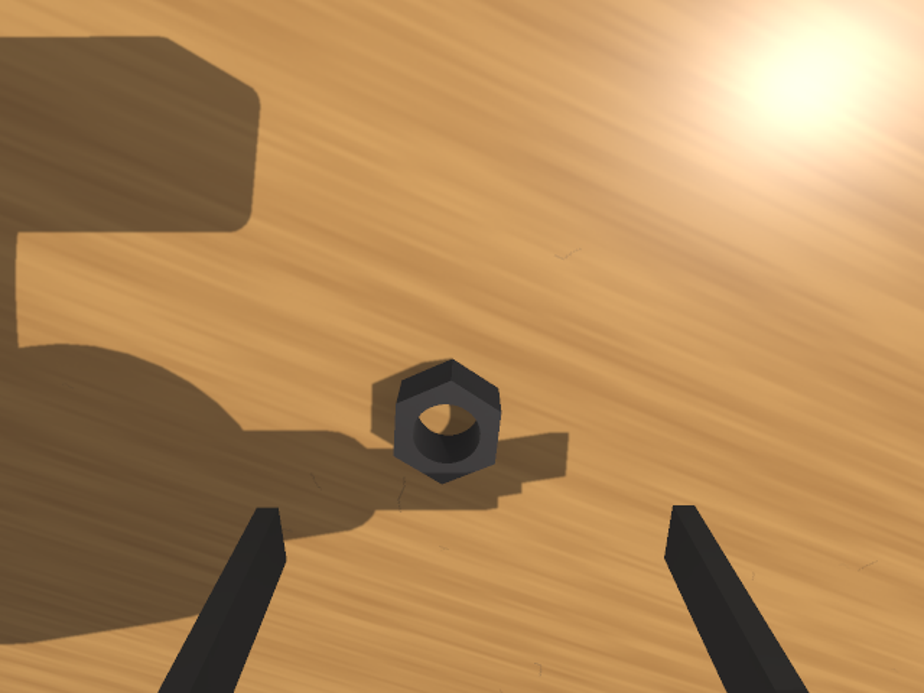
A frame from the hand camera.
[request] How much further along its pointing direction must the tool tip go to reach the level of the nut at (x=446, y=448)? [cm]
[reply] Approx. 2.1 centimetres.
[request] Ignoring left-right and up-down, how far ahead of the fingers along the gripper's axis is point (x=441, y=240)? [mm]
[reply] 26 millimetres in the pointing direction.
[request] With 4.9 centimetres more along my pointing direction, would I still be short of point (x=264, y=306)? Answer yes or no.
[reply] No.
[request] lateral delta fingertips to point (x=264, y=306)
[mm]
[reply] Around 39 millimetres to the left.
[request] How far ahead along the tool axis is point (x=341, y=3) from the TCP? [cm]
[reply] Point (x=341, y=3): 2.6 centimetres.
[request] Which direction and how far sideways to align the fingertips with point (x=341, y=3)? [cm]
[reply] It comes to 2.1 centimetres to the left.
